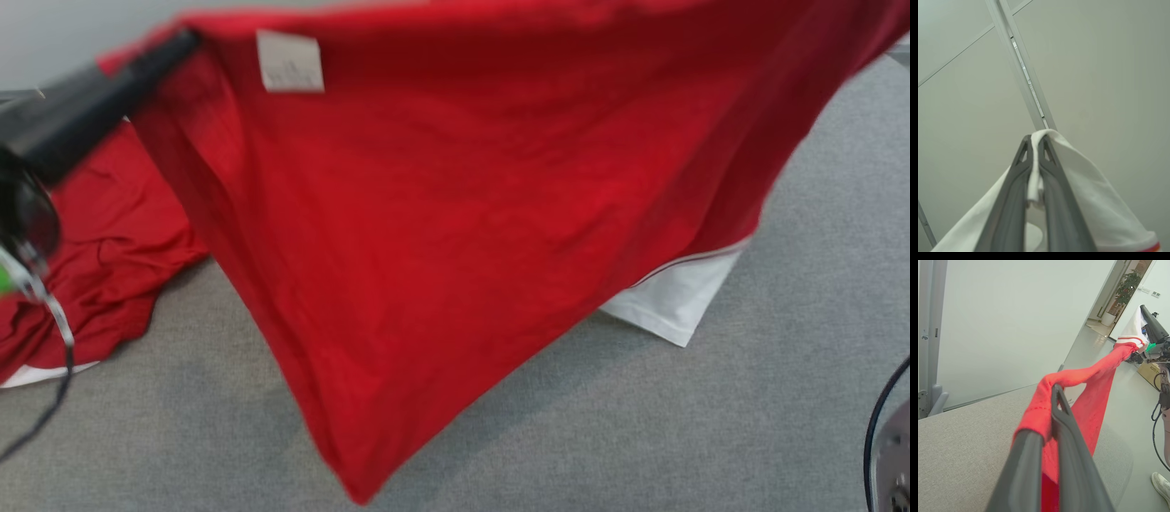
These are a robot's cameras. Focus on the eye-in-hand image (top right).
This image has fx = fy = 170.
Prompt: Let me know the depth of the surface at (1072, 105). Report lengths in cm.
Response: 51.8cm or so.

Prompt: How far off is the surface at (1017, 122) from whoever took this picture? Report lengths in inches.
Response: It's about 22.4in away.

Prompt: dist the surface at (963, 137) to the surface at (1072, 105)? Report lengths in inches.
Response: About 16.6in, straight-line.

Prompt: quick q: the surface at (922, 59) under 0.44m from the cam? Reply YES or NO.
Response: NO

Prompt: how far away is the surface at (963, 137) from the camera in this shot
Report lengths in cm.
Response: The camera is 63.9cm from the surface at (963, 137).

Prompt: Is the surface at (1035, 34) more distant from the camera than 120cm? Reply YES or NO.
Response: NO

